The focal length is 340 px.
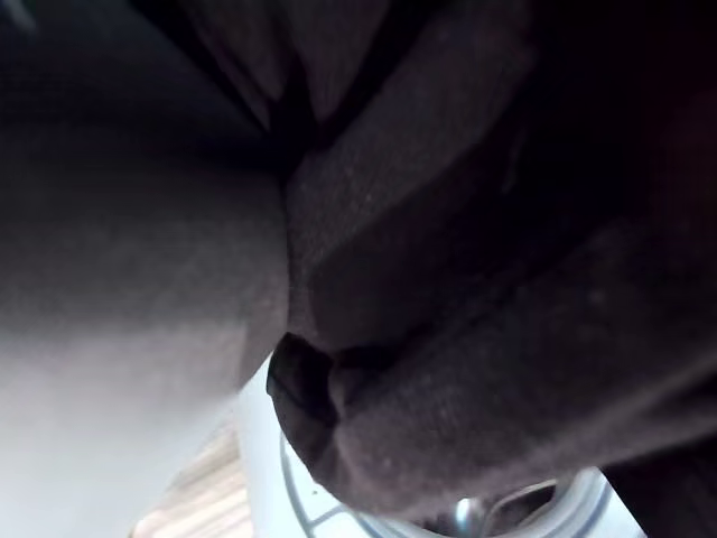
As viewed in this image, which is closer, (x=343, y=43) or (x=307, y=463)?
(x=343, y=43)

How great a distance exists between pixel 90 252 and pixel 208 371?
0.100 feet

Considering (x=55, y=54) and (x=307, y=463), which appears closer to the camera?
(x=55, y=54)

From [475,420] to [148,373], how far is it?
66 mm

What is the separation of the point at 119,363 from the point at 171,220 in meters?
0.037

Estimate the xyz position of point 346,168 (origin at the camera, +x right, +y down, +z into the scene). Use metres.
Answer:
(-0.004, -0.018, 0.056)

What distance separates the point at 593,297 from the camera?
0.045 meters

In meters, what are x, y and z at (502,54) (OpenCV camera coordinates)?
(0.017, -0.029, 0.044)

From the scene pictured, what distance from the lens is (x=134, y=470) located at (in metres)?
0.081

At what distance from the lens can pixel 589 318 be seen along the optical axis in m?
0.045

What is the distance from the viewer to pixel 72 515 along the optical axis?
74mm

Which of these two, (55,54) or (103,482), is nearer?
(55,54)

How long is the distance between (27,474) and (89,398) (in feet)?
0.058

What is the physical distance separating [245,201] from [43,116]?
2.7 centimetres

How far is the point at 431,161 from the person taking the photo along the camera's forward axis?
2.00 inches

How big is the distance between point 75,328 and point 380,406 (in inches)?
2.25

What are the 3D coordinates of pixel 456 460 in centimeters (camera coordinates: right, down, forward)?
(1.5, 3.1, 5.8)

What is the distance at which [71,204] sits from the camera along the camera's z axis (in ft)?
0.197

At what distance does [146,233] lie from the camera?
0.155ft

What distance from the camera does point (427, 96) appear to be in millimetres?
48

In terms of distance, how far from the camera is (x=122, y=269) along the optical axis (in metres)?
0.065
